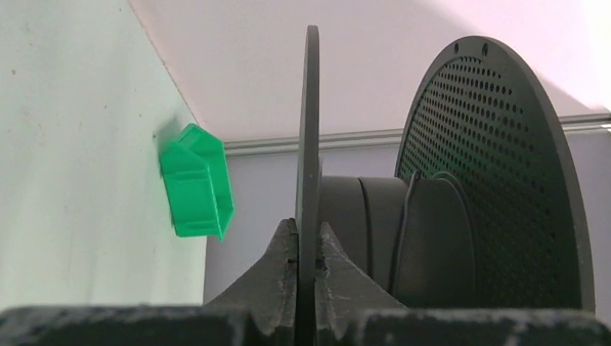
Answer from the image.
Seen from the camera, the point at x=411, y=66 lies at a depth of 84cm.
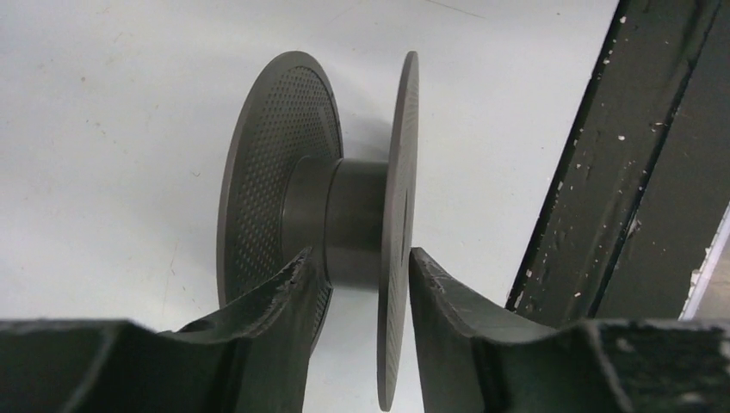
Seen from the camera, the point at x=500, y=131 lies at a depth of 31cm.
